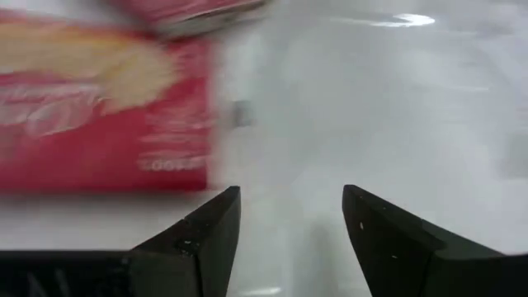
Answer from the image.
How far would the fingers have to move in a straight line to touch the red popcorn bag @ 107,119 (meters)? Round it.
About 0.08 m
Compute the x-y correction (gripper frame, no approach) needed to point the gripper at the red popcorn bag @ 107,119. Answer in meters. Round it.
0.08 m left and 0.03 m up
